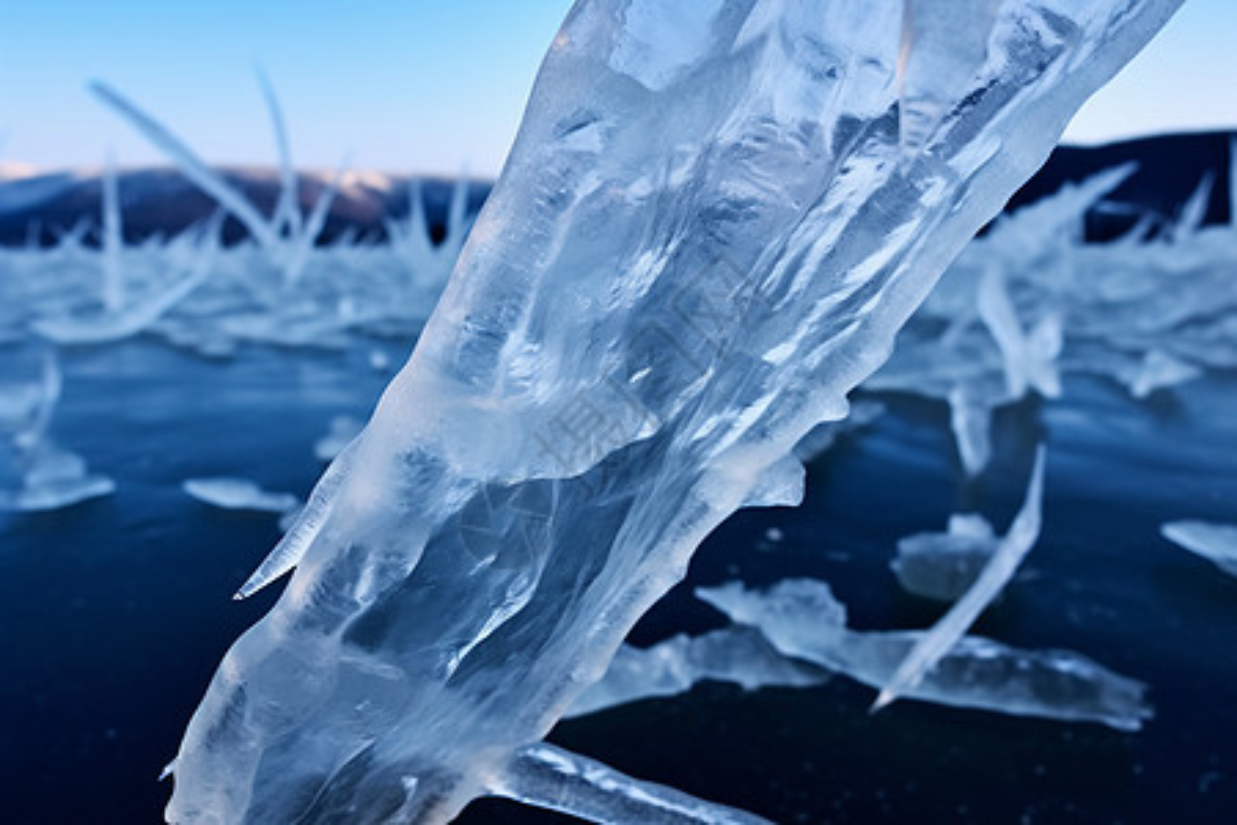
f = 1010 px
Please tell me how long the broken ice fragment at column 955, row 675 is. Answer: Around 0.270m, longest side.
